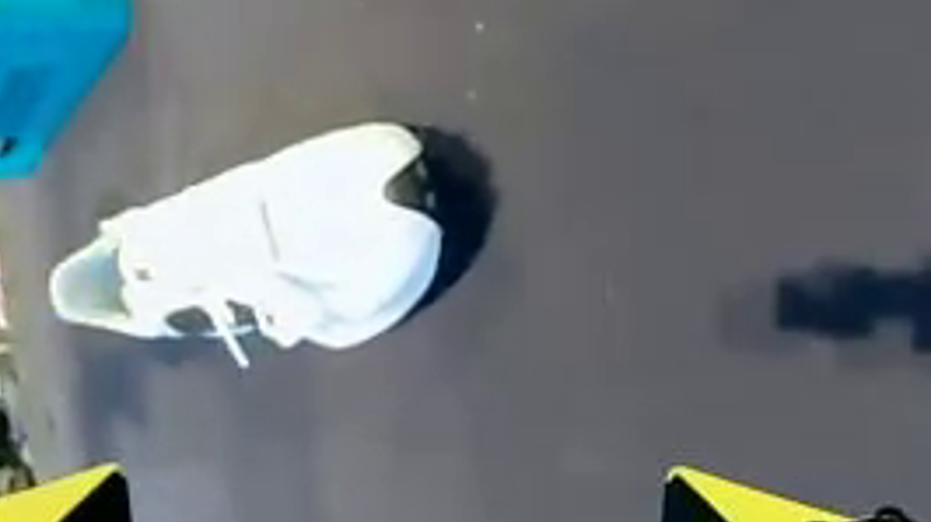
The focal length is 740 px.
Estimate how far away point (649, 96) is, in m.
0.29
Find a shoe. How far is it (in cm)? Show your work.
Position in the image: (274, 239)
Opposite edges: (221, 175), (277, 344)
Span in the image = sqrt((277 - 221)**2 + (344 - 175)**2) = 178 px
Physical span ~ 9.3 cm
Depth = focal length * physical span / span in the image = 740 * 9.3 / 178 = 38.7 cm
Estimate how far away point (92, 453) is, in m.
0.76
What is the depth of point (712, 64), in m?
0.27
